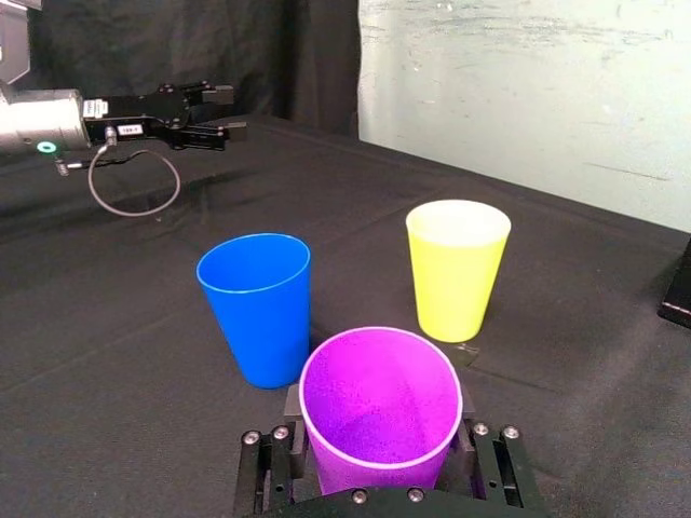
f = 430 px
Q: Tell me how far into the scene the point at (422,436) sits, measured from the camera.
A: 185 millimetres
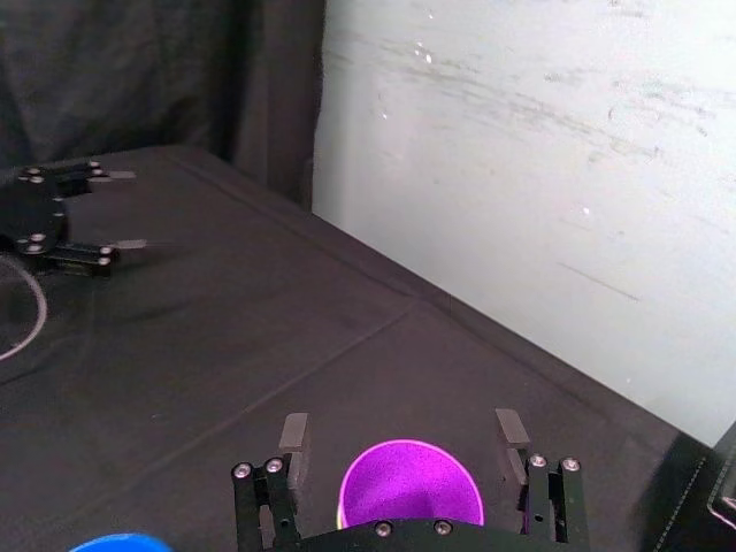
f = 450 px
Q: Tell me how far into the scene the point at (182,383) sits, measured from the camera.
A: 360 millimetres
